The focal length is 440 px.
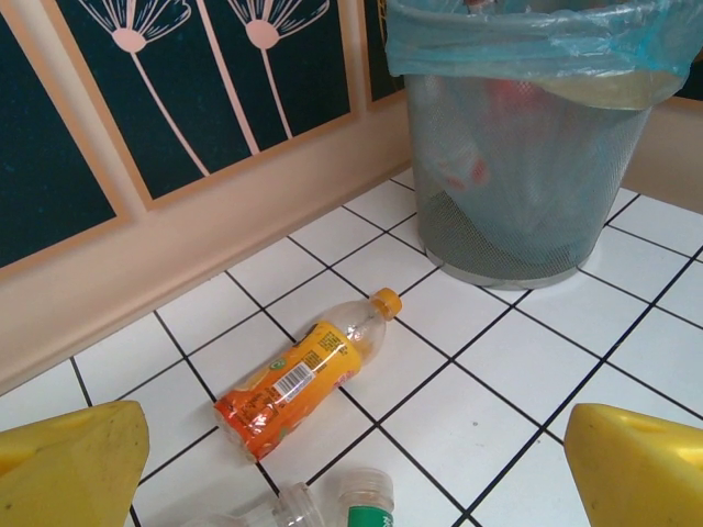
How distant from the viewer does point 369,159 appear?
2.332 ft

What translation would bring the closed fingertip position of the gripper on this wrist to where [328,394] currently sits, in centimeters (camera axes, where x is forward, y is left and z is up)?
(32.2, 2.1, -8.9)

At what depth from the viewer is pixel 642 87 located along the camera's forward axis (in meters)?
0.294

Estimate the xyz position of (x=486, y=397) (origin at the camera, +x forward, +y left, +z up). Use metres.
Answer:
(0.395, -0.125, -0.120)

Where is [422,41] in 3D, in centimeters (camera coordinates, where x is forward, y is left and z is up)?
(34.5, -5.8, 18.0)

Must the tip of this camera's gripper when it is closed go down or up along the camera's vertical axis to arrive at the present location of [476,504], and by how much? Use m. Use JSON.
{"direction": "down", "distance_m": 0.148}

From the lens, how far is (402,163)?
0.760 meters

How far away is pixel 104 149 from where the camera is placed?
17.97 inches

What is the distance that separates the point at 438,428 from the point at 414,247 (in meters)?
0.251

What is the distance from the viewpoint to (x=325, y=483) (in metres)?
0.354

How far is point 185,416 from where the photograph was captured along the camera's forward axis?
0.417 meters

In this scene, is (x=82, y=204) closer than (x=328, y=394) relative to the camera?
No

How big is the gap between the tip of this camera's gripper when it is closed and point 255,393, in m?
0.284

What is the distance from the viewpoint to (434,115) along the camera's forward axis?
0.398 meters

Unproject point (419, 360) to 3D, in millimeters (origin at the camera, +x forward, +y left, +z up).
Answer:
(433, -69, -94)

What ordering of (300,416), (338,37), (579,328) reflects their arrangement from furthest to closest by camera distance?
(338,37) → (579,328) → (300,416)

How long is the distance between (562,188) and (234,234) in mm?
416

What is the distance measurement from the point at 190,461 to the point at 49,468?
35.9 cm

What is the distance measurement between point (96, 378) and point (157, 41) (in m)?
0.361

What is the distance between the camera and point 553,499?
0.325m

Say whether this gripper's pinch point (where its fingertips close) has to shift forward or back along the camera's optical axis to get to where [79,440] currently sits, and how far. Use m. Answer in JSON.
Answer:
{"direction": "back", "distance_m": 0.020}

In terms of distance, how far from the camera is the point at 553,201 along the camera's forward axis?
402mm

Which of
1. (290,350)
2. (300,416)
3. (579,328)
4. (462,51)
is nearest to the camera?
(462,51)

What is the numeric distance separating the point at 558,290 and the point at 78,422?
19.31 inches

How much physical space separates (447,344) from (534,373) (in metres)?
0.085

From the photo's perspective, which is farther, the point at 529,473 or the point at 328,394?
the point at 328,394
